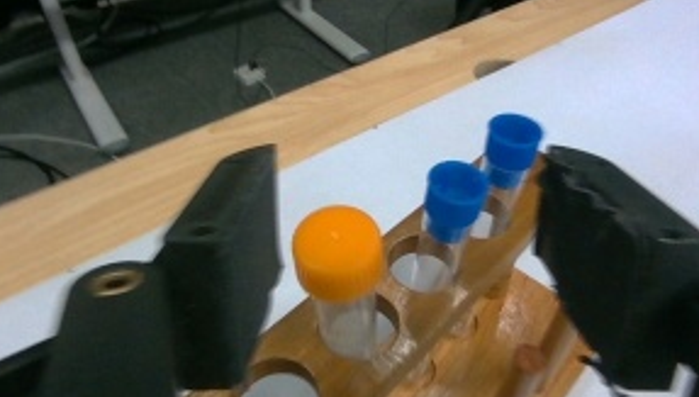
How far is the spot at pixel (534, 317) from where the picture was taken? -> 0.233 m.
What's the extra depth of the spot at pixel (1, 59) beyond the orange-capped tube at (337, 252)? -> 1.497 m.
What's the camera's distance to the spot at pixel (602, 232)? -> 0.078 m.
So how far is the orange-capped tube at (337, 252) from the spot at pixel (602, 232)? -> 0.057 m.
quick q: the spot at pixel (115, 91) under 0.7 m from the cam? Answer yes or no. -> No.
